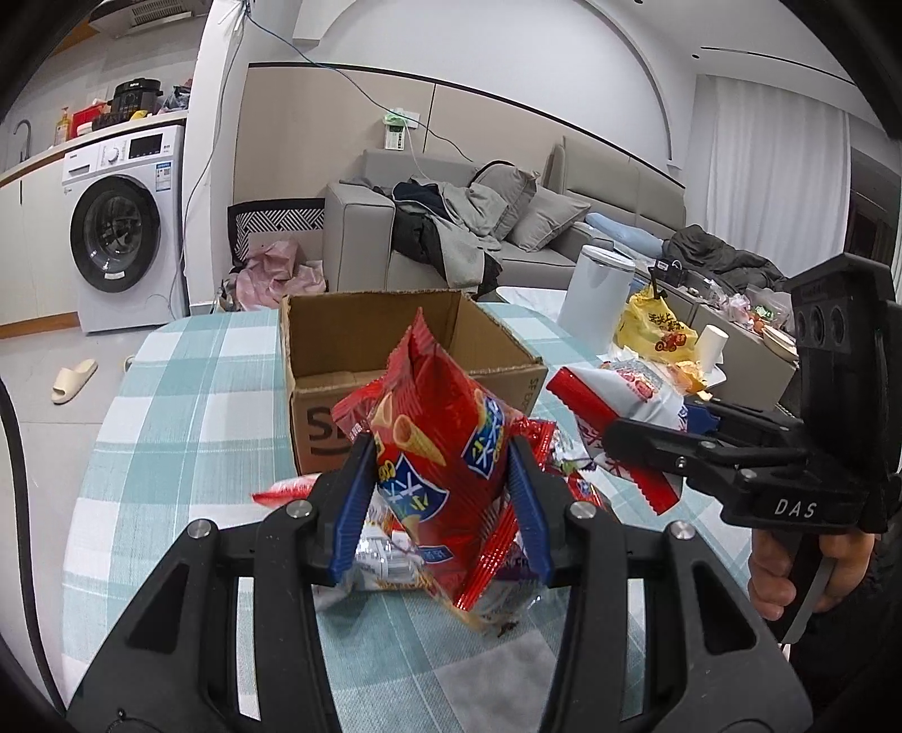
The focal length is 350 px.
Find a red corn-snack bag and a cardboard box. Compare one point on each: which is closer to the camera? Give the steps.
Red corn-snack bag: pixel (440, 431), depth: about 10.3 cm
Cardboard box: pixel (339, 339), depth: about 42.5 cm
Compare the depths: 10.3 < 42.5
Closer to the camera: red corn-snack bag
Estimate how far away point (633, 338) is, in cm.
95.8
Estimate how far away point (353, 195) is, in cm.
152.5
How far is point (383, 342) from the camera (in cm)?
45.5
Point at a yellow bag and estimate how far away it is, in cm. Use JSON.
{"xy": [649, 327], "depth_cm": 94.3}
